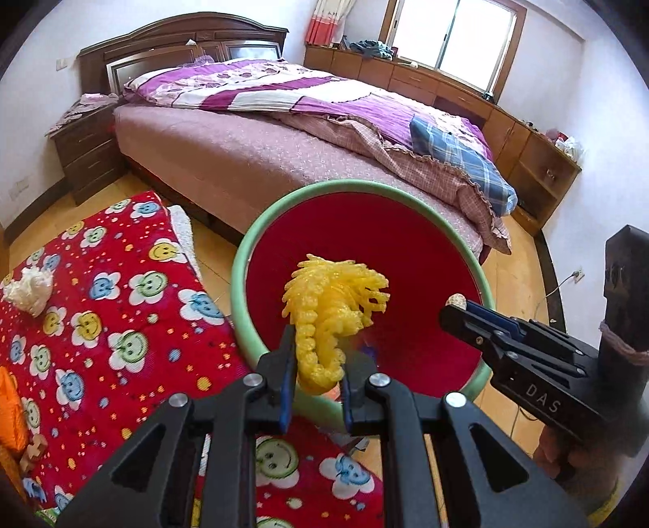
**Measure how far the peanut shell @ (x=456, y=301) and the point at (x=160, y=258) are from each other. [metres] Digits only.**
0.248

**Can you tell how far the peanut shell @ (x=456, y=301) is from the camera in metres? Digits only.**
0.162

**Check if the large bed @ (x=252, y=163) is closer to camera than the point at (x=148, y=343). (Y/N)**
N.

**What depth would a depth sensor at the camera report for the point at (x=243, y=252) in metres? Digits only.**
0.191

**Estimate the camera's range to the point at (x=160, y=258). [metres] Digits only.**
0.191

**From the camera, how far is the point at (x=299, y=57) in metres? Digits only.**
2.240

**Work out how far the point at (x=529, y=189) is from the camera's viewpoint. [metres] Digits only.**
1.654

